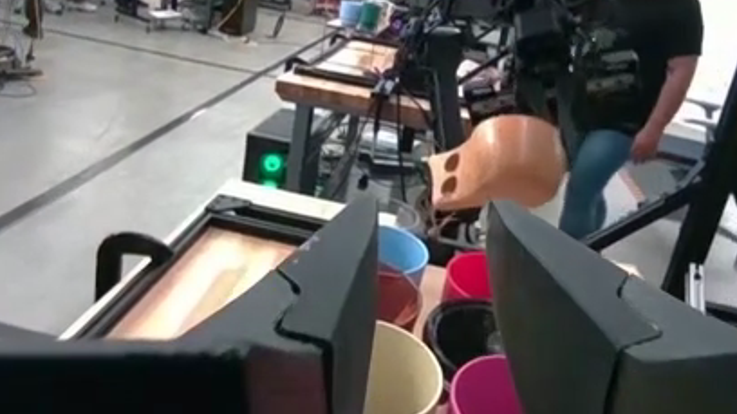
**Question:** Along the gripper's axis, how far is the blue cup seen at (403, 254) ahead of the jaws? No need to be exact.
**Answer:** Approximately 12 inches.

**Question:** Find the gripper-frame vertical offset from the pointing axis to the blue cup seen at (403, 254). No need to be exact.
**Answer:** 8 inches down.

